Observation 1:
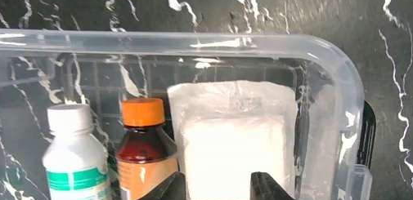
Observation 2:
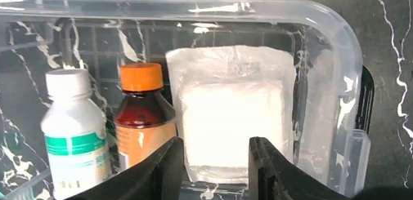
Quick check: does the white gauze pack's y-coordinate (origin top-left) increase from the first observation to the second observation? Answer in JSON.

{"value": "no"}

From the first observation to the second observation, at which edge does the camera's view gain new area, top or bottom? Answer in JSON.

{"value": "bottom"}

